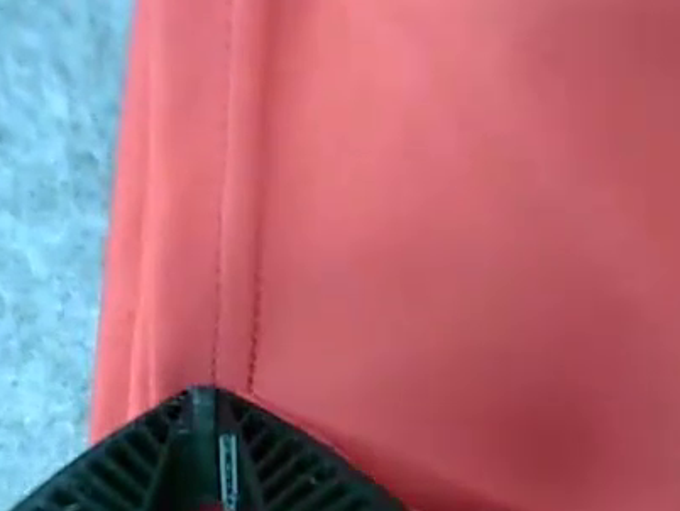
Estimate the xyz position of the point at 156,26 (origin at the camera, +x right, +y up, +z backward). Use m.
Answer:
(-0.025, 0.032, -0.106)

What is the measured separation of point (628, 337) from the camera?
12.8cm

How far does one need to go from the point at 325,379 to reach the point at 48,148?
55mm

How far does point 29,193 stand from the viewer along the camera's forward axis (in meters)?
0.110

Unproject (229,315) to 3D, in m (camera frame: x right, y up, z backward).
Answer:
(-0.017, -0.009, -0.117)

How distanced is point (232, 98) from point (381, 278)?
3.5 cm

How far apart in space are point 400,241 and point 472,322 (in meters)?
0.018

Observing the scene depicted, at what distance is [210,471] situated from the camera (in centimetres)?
11.6

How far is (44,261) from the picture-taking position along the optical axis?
11.2cm

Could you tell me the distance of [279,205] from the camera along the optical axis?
0.116 m

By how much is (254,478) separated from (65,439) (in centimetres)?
3.6

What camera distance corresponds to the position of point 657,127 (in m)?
0.120

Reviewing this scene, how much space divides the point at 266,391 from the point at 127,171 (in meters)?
0.041

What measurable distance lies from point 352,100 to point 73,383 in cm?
6.1

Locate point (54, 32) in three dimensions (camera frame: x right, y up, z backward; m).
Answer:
(-0.040, 0.031, -0.105)

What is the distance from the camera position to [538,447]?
0.130 meters

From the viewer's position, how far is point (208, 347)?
0.384 ft

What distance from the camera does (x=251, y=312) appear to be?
0.389 ft
